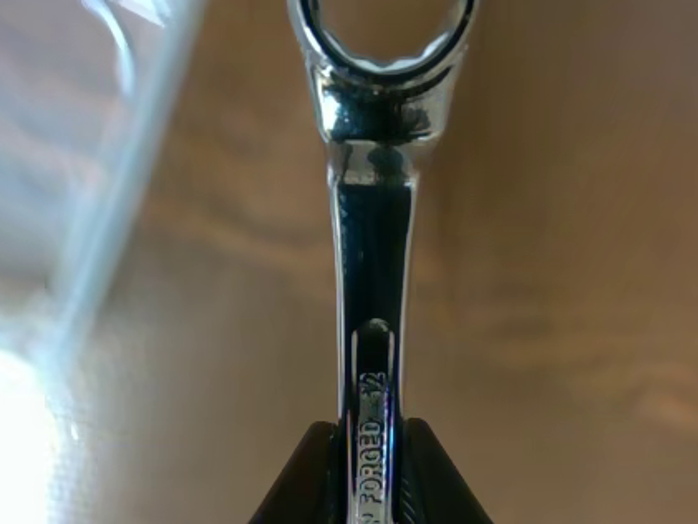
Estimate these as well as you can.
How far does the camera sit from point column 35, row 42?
Roughly 21.0 cm.
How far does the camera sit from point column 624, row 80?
Roughly 28.3 cm.
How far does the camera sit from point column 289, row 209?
Roughly 24.7 cm.
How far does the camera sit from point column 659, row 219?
Roughly 30.3 cm.
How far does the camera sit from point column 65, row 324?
Roughly 22.9 cm.
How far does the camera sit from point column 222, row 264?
Roughly 24.2 cm.
